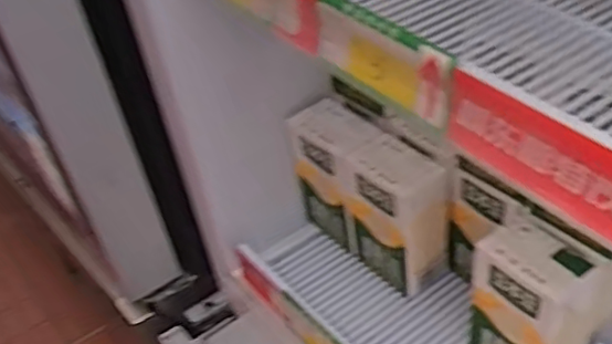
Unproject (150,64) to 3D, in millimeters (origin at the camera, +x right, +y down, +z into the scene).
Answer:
(-104, -72, 498)

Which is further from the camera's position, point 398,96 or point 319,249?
point 319,249

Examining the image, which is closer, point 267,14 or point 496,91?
point 496,91

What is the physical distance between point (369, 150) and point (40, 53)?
38.1cm

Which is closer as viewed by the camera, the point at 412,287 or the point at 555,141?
the point at 555,141

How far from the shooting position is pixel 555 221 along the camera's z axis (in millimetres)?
417

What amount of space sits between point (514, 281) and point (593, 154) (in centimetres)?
18.4

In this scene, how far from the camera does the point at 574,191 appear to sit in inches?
9.48

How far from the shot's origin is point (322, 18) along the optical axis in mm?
330

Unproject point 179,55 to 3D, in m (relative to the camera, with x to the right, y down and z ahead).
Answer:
(-0.083, -0.077, 0.488)

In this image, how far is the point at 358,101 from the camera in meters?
0.55

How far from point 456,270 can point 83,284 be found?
542 millimetres

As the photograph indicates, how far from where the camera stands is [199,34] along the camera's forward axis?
0.47m

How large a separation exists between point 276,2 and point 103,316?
0.65 m

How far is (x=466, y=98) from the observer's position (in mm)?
272

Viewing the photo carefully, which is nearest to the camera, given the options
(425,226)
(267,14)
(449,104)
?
(449,104)

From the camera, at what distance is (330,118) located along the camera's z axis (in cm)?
53.3

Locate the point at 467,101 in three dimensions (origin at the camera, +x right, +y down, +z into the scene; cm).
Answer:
(6.4, -2.8, 27.2)

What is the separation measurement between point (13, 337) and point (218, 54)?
0.60 m

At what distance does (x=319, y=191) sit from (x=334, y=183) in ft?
0.11

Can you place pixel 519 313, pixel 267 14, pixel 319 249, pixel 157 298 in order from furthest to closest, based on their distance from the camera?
pixel 157 298, pixel 319 249, pixel 519 313, pixel 267 14

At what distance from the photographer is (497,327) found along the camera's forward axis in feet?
1.42

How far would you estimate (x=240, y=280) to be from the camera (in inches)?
23.09
